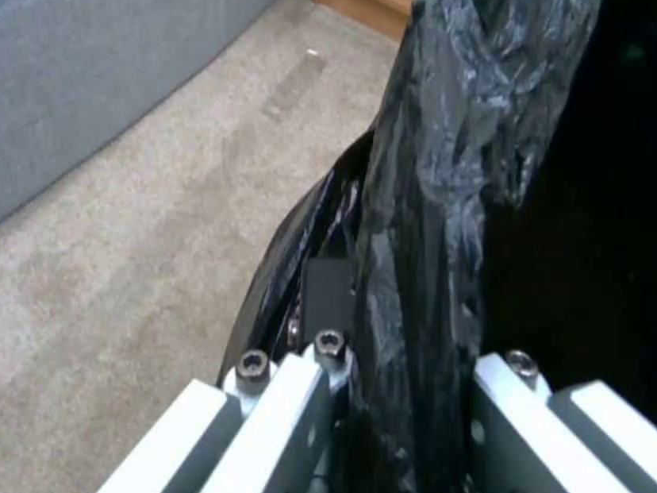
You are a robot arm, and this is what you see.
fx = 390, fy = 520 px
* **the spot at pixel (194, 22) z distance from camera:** 25 inches
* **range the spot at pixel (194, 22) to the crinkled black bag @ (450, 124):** 25 inches
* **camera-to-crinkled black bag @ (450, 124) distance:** 4 inches
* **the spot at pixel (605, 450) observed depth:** 3 inches
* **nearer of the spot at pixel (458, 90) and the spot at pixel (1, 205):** the spot at pixel (458, 90)
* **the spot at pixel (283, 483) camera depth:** 3 inches
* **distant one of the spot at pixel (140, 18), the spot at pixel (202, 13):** the spot at pixel (202, 13)
